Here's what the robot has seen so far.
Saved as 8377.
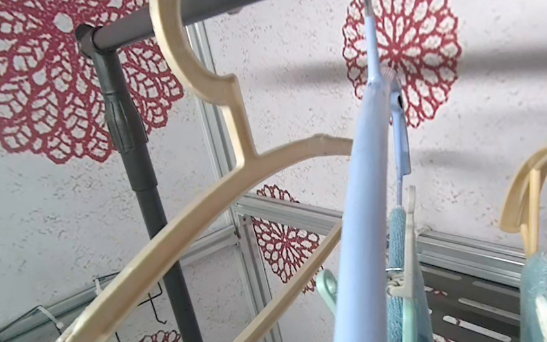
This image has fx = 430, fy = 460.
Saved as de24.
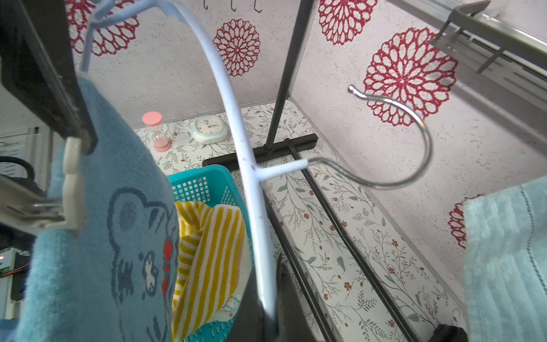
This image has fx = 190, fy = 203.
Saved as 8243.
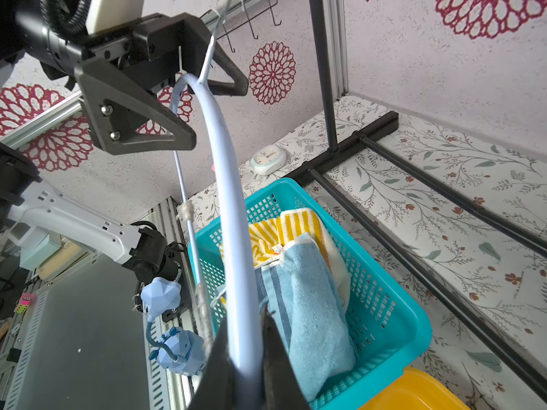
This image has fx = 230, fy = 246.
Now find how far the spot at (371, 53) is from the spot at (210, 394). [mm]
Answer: Looks like 860 mm.
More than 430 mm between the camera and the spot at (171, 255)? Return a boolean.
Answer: True
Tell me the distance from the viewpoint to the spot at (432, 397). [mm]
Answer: 303 mm or so.
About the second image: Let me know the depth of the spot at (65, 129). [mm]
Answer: That's 77 mm.
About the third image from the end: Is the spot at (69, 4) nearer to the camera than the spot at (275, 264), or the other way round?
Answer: I'd say the spot at (69, 4).
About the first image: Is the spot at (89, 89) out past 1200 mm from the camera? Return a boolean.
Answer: False
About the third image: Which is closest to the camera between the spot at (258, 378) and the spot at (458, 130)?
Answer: The spot at (258, 378) is nearer the lens.
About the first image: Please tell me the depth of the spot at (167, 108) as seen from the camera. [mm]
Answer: Depth: 832 mm.
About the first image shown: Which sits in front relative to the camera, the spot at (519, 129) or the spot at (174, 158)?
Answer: The spot at (519, 129), by the look of it.
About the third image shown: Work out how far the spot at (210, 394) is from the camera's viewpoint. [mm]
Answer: I'd estimate 58 mm.
